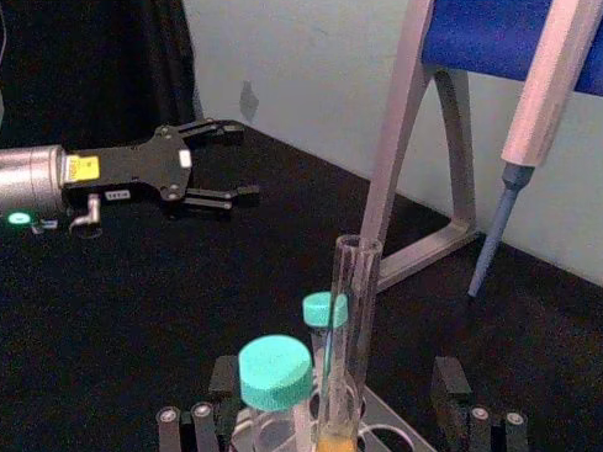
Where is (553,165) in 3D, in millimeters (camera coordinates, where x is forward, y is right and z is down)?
(438, 232, -56)

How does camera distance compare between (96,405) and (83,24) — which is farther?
(83,24)

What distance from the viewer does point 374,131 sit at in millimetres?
626

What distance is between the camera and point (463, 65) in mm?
339

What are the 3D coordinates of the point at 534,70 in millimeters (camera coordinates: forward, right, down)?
(266, 131, -87)

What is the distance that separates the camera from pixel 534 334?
38.9 cm

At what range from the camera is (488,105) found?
0.473m

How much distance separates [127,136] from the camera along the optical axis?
3.240 ft

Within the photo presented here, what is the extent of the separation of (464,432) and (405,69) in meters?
0.297

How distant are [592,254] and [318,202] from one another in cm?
30.7

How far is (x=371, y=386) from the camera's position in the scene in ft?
1.178

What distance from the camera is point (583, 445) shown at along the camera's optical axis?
0.995ft

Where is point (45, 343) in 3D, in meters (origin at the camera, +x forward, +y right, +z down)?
(0.413, -0.215, 0.098)

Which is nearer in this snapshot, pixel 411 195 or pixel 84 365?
pixel 84 365

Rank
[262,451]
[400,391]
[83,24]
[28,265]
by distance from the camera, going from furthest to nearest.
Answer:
[83,24]
[28,265]
[400,391]
[262,451]

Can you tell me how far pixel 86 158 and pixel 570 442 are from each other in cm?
40.3

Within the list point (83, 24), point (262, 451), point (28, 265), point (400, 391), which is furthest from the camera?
point (83, 24)

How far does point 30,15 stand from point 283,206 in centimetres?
57.7

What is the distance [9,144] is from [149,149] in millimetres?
599

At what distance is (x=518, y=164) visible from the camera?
28.4 centimetres

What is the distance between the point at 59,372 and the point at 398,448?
10.65 inches

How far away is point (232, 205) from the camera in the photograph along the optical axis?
1.254ft
